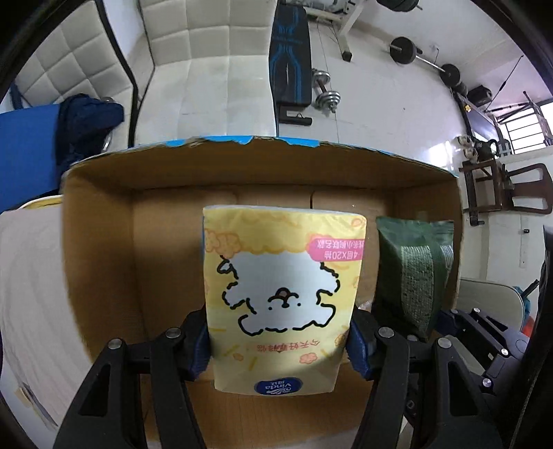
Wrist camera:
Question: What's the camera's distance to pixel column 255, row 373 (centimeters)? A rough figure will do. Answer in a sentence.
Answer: Pixel column 255, row 373 sits 8 centimeters from the camera.

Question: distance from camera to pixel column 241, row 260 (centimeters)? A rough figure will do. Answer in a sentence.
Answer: In camera coordinates, pixel column 241, row 260 has a depth of 8 centimeters.

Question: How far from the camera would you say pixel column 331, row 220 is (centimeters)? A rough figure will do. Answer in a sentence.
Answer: Along the camera's viewing axis, pixel column 331, row 220 is 8 centimeters out.

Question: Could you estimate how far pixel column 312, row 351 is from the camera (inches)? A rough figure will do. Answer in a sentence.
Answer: Pixel column 312, row 351 has a depth from the camera of 3 inches.

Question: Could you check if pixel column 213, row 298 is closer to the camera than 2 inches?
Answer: No.

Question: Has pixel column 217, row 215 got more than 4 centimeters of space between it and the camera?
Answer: Yes.

